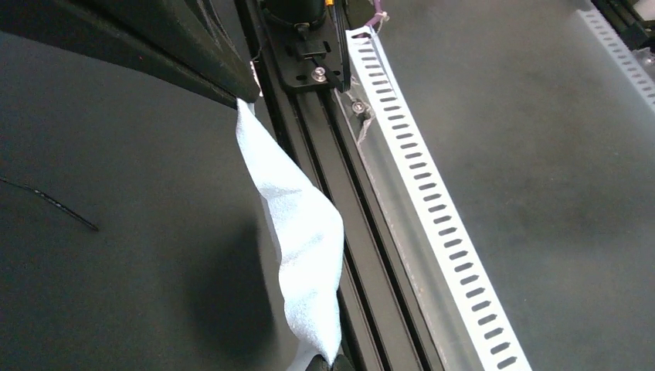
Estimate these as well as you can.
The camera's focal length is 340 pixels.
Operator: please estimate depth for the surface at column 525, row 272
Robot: 0.292 metres
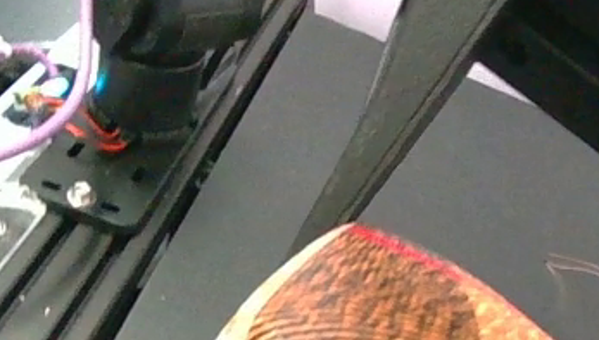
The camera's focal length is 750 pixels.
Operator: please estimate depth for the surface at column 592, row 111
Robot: 0.161 metres
